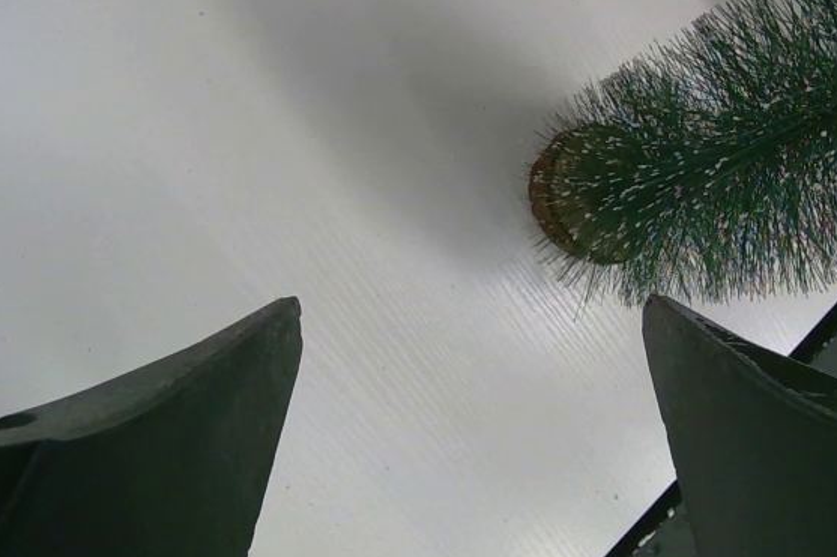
Measuring the slim dark green bottle-brush tree at <755, 158>'s sideways offset from the gripper along the camera's left-to-right axis, is it positive or negative?
Answer:
positive
Is more or less of the slim dark green bottle-brush tree at <755, 158> found on the photo's left half than on its right half?
Answer:
less
